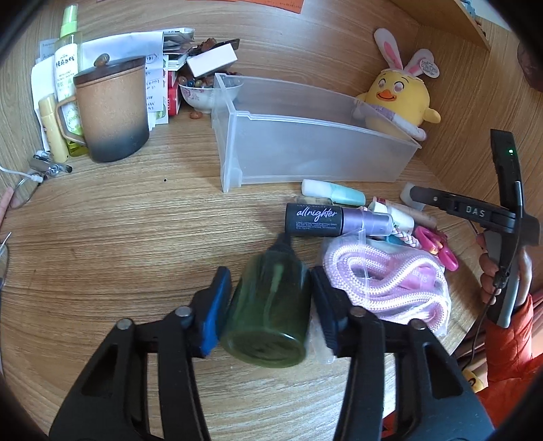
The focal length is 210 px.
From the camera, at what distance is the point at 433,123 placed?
1.093ft

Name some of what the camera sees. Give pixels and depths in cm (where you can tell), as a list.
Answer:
- bowl [203,95]: 25.3 cm
- dark green pump bottle [269,315]: 8.1 cm
- clear plastic bin [305,135]
- brown lidded mug [110,112]: 14.4 cm
- bagged pink rope [383,281]

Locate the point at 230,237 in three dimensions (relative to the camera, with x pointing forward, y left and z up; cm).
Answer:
(15.8, 3.1, -1.4)

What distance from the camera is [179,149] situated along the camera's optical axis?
22.2cm

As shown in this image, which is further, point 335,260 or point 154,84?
point 154,84

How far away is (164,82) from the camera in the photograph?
21.3cm

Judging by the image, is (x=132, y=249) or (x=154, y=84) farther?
(x=154, y=84)

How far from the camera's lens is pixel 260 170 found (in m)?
0.188

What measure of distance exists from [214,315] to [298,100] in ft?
1.037

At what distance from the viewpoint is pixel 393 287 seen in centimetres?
12.0

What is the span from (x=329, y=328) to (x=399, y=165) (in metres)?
0.258

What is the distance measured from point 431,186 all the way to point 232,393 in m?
0.436

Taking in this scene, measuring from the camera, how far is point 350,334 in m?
0.067

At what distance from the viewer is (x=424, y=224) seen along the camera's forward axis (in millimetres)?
184

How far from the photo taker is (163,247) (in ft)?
0.456

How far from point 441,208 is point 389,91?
0.293 metres

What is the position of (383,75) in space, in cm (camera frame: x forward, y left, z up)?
(32.2, -24.3, 31.2)

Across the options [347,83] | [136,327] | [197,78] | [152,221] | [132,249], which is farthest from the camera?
[347,83]
